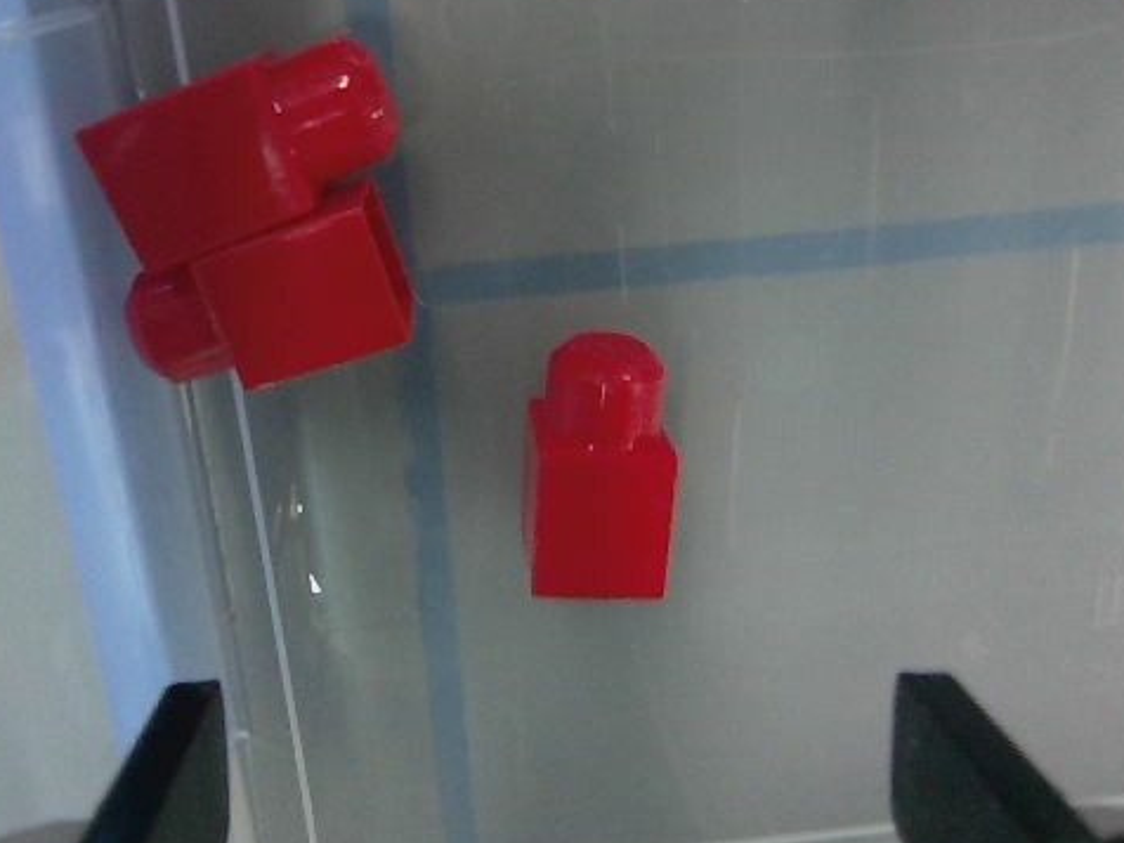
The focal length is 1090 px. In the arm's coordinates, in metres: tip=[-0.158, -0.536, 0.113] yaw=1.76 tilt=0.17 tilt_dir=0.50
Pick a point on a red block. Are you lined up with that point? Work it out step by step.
Red block: at (598, 480)
Where the gripper would land: (494, 413)
Offset right in the picture ~ 0.020 m
Offset up in the picture ~ -0.002 m
Picture right, in the arm's axes = (cos(yaw), sin(yaw)) = (cos(1.76), sin(1.76)) = (-0.188, 0.982)
Picture up, in the arm's axes = (-sin(yaw), cos(yaw)) = (-0.982, -0.188)
Move = offset right * picture right + offset up * picture up = 0.020 * (-0.188, 0.982) + (-0.002) * (-0.982, -0.188) = (-0.002, 0.020) m
Goal = tip + move = (-0.158, -0.536) + (-0.002, 0.020) = (-0.160, -0.516) m
Length of the move = sqrt((-0.002)**2 + 0.020**2) = 0.02010 m
Lined up (within 0.02 m)? 0.02010 >= 0.02, so no
